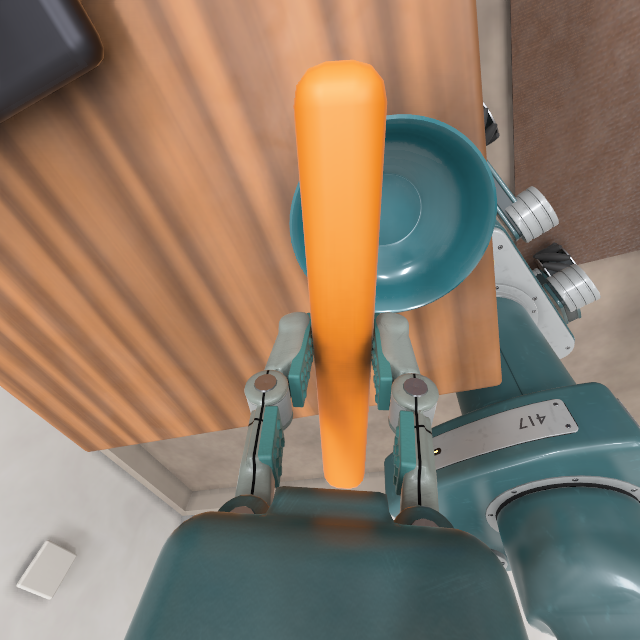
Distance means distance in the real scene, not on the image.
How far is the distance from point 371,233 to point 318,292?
2.4 cm

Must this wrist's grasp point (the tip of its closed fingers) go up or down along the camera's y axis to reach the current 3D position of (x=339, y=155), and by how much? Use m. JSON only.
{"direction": "up", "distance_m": 0.048}

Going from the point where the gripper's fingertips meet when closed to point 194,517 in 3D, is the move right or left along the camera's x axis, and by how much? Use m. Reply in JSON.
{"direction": "left", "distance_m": 0.030}

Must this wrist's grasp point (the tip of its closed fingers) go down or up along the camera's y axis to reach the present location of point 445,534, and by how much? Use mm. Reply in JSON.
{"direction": "down", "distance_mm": 25}

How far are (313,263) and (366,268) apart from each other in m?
0.015

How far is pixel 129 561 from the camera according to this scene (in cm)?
182.2

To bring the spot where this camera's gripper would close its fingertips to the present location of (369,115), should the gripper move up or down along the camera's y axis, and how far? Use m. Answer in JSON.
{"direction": "up", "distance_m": 0.055}

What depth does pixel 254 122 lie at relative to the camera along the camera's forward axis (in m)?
0.239

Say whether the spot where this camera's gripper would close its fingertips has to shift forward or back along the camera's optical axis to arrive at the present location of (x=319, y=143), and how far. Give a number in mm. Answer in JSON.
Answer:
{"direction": "back", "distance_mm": 44}

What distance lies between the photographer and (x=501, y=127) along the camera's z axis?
2.832 feet

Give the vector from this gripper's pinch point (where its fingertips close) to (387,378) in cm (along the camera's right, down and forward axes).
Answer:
(1.2, 0.7, -2.3)

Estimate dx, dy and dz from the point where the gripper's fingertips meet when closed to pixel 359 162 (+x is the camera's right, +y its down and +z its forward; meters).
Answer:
(0.001, -0.047, -0.043)

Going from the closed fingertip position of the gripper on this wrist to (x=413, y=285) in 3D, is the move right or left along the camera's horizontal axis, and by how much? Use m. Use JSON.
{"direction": "right", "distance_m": 0.070}

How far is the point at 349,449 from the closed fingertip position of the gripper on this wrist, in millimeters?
56

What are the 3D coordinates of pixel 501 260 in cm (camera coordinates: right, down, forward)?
(33.1, -10.9, 59.6)

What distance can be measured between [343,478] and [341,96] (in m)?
0.158

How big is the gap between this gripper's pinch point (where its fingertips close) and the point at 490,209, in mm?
162

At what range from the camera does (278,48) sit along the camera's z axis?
21.3cm

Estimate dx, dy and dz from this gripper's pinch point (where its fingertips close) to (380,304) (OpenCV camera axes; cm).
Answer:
(4.2, -2.3, 15.1)

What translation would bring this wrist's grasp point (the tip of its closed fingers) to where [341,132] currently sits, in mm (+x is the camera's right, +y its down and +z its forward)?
(-3, -52, -46)
